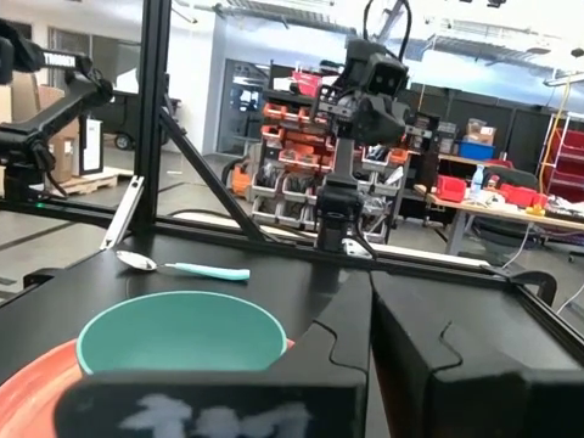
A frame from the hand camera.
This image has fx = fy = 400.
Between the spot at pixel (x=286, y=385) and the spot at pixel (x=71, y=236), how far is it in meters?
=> roughly 2.9 meters
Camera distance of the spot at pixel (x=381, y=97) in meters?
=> roughly 0.5 meters
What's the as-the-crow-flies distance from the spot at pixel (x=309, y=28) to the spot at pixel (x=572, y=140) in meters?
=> roughly 3.0 meters
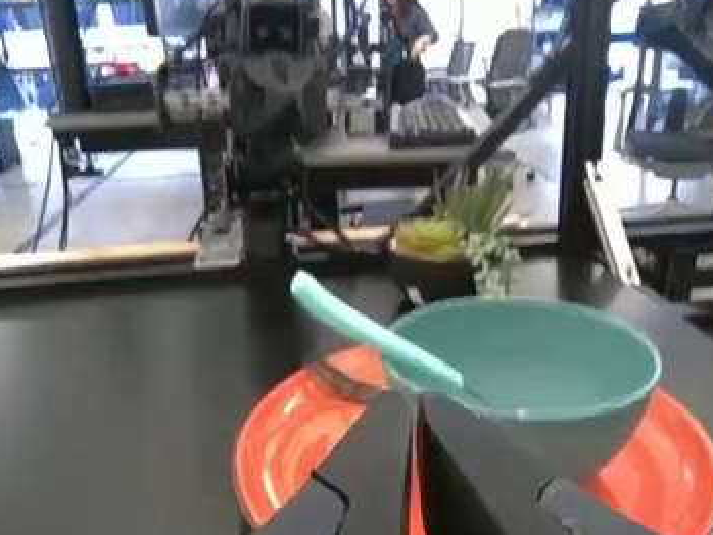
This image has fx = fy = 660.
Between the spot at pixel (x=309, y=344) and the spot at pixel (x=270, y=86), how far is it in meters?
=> roughly 0.2 meters
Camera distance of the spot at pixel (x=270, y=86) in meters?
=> roughly 0.5 meters
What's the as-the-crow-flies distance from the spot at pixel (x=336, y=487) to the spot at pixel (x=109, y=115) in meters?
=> roughly 1.2 meters
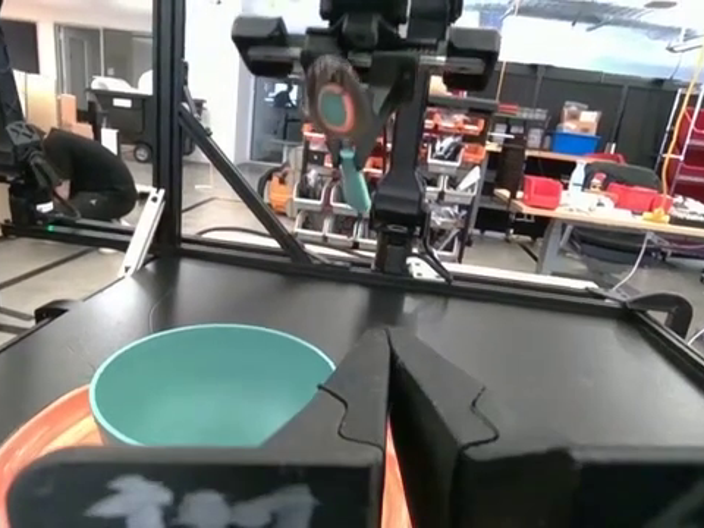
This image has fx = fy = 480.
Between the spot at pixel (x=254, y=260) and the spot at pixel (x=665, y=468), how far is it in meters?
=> roughly 0.7 meters
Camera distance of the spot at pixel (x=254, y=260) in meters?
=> roughly 0.7 meters
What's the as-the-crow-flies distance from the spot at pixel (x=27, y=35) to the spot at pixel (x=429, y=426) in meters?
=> roughly 4.9 meters
